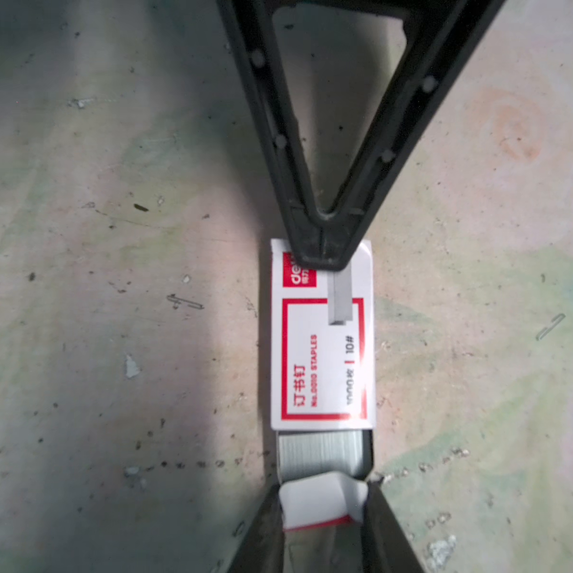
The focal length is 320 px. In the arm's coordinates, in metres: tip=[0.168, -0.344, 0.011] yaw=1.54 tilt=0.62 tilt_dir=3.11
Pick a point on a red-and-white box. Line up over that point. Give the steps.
Red-and-white box: at (322, 361)
Going straight down, the gripper lands at: (318, 499)
Gap right in the picture ≈ 0.001 m
Gap up in the picture ≈ 0.037 m
Picture right, in the arm's axes = (cos(yaw), sin(yaw)) = (cos(1.54), sin(1.54)) = (0.031, 1.000)
Picture up, in the arm's axes = (-sin(yaw), cos(yaw)) = (-1.000, 0.031)
Move = gap right * picture right + gap up * picture up = 0.001 * (0.031, 1.000) + 0.037 * (-1.000, 0.031) = (-0.037, 0.002) m
Target = tip + move = (0.168, -0.344) + (-0.037, 0.002) = (0.131, -0.342) m
Length of the move = sqrt((-0.037)^2 + 0.002^2) = 0.037 m
Lined up before moving (within 0.02 m)? 0.037 >= 0.02, so no
